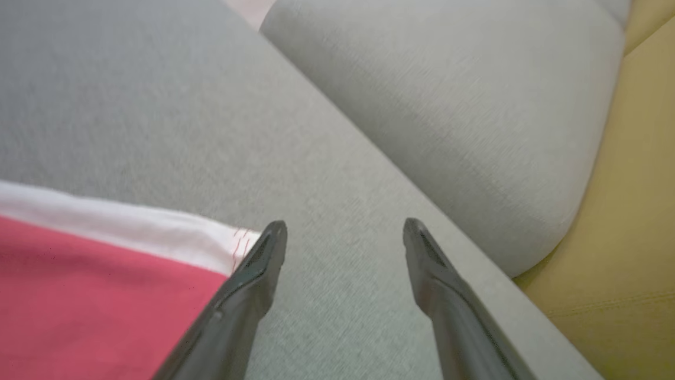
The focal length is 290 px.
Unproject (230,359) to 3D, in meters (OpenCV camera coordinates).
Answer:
(-0.024, 0.037, 0.062)

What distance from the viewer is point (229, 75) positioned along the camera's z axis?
0.825 ft

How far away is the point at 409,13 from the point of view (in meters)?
0.43

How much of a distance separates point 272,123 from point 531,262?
373mm

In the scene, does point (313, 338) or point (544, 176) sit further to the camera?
point (544, 176)

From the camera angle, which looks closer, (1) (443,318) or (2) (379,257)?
(1) (443,318)

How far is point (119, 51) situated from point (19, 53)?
6.4 centimetres

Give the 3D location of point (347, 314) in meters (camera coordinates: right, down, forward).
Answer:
(0.006, 0.078, 0.178)

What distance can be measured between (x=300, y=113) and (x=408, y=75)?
0.20m

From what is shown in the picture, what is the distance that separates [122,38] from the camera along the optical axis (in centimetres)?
23.5

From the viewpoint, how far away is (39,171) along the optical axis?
16.5 centimetres

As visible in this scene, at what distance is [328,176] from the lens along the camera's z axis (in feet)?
0.76

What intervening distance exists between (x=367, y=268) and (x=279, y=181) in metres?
0.09

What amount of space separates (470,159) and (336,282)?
267 mm

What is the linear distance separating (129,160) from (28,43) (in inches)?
5.16

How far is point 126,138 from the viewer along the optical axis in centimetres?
19.2

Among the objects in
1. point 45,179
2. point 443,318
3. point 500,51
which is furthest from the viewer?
point 500,51

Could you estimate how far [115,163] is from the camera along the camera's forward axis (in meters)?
0.18

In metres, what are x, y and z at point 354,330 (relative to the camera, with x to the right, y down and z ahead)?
(0.011, 0.086, 0.174)

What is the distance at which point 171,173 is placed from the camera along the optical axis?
0.19 meters

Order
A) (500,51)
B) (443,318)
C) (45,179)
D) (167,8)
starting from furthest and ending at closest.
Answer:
(500,51) → (167,8) → (45,179) → (443,318)

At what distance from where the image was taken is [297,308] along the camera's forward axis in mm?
170

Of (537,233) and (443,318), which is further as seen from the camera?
(537,233)
